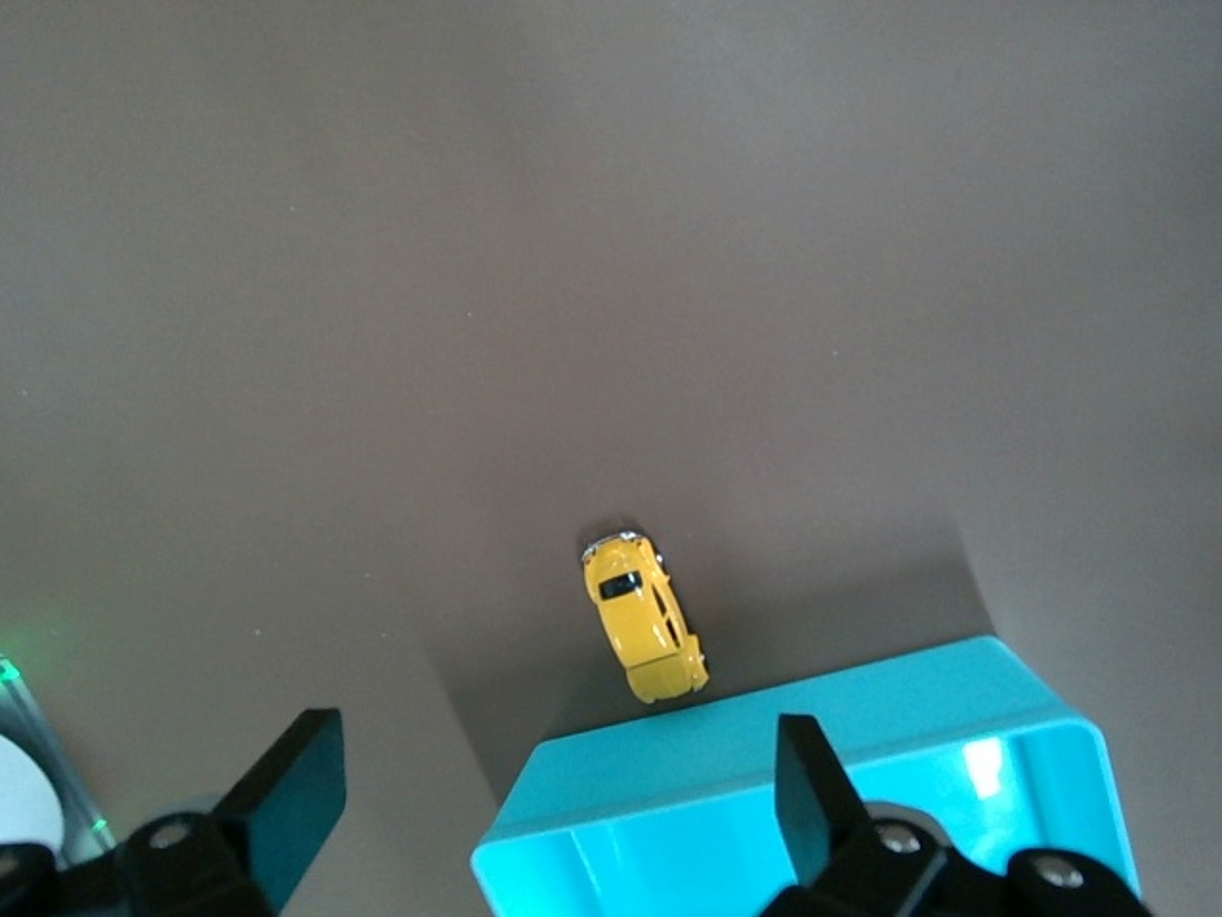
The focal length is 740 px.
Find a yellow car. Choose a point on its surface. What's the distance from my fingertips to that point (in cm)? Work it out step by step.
Where the fingertips would meet: at (567, 730), depth ~ 16.4 cm
Yellow car: at (631, 591), depth ~ 42.0 cm
Forward = object depth - fingertip depth = 42.0 - 16.4 = 25.6 cm
Right of the fingertips ~ 1.9 cm
Down from the fingertips ~ 1.4 cm
Straight-line distance = sqrt(forward**2 + right**2 + down**2) = sqrt(25.6**2 + 1.9**2 + 1.4**2) = 25.7 cm
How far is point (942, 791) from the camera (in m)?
0.461
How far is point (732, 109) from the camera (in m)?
0.378
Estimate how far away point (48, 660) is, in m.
0.521
